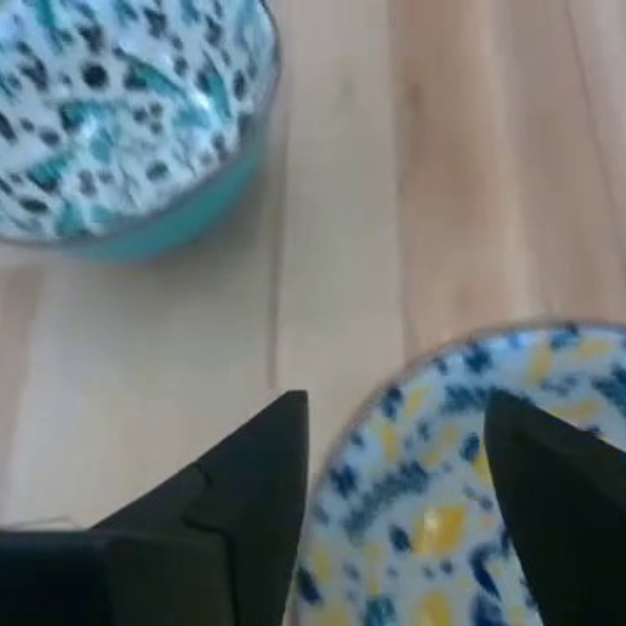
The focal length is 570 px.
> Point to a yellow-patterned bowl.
(439, 466)
